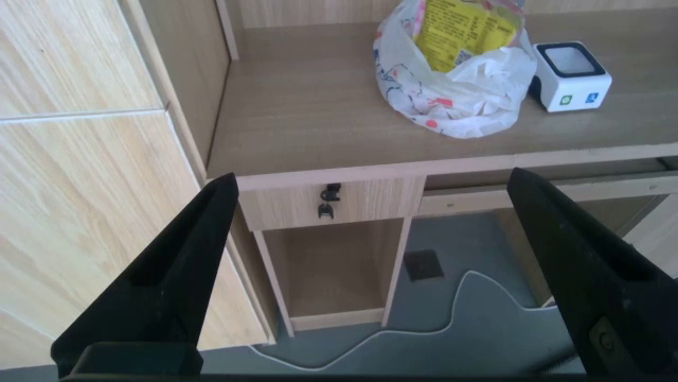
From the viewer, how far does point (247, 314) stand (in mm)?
786

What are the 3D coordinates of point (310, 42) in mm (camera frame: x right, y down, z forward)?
(-56, -327, 704)

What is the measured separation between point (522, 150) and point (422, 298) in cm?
69.5

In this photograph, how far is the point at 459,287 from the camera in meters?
1.12

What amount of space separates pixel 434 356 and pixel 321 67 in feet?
2.73

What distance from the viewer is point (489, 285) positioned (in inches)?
44.27

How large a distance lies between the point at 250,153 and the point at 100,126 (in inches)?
7.19

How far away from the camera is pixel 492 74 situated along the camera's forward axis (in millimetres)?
454

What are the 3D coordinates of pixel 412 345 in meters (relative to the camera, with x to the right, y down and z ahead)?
(0.216, 0.411, 1.010)

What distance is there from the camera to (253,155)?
501 mm

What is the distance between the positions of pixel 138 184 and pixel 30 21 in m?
0.21

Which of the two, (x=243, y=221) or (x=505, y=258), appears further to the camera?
(x=505, y=258)

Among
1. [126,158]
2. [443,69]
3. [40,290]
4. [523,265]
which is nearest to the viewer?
[126,158]

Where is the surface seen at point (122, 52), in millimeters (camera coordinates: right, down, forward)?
(-215, -150, 341)

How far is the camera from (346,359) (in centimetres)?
98.2

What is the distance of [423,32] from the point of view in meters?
0.53

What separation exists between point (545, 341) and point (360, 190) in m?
0.86

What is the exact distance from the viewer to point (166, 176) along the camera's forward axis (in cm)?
46.5

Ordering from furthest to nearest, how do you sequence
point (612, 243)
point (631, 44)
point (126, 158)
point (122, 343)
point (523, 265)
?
point (523, 265) > point (631, 44) > point (126, 158) > point (612, 243) > point (122, 343)

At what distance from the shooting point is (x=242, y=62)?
0.66m

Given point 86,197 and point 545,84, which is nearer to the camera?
point 86,197

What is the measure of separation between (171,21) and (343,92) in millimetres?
287

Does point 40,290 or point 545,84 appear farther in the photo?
point 40,290
